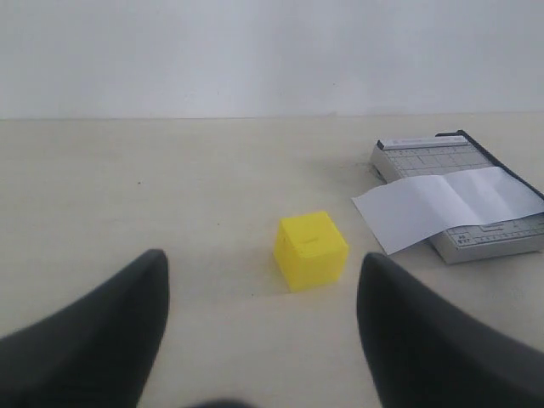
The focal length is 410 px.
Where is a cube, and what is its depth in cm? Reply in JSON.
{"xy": [310, 250], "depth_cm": 44.2}
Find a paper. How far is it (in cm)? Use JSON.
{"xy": [412, 208], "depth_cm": 56.0}
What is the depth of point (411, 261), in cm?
53.6
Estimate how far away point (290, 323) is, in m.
0.445
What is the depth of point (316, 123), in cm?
76.1
